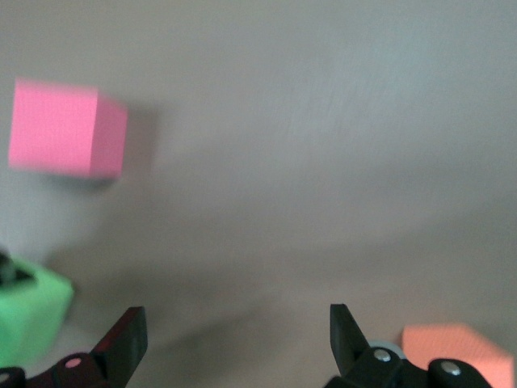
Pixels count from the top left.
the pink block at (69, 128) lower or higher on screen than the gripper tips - higher
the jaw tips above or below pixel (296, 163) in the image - below
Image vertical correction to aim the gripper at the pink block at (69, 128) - up
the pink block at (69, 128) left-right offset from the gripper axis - left: 12.3 centimeters
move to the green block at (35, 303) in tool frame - left: 14.6 centimeters / down: 2.2 centimeters / forward: 5.2 centimeters
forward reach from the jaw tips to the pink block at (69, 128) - 6.6 centimeters
